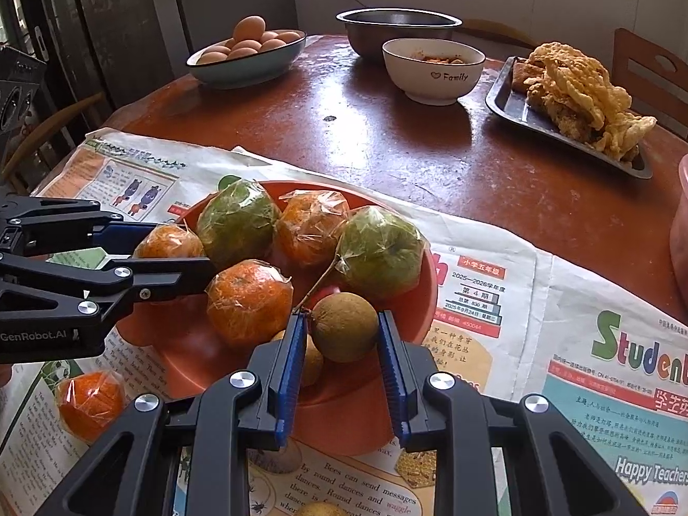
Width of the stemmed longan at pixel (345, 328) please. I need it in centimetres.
approximately 2.4 centimetres

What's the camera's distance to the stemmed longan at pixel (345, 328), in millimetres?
approximately 107 millimetres

